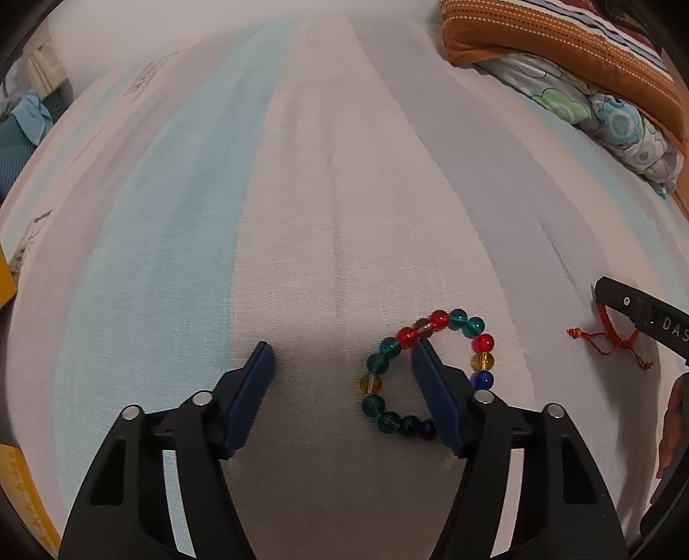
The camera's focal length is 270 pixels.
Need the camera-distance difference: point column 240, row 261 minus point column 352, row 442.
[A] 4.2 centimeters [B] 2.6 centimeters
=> [A]
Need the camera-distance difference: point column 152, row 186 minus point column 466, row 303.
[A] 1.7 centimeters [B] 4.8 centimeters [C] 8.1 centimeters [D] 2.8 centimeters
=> [B]
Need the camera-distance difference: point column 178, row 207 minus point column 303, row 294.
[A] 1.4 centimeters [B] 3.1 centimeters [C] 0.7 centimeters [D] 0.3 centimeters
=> [B]
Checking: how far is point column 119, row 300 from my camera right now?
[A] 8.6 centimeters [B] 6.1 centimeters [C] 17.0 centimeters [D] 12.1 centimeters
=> [D]
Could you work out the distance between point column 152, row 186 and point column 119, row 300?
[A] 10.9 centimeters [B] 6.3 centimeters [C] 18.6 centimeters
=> [A]
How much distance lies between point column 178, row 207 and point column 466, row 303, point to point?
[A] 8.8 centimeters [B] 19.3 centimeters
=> [B]
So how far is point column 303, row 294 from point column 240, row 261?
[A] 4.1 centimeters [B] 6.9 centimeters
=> [A]
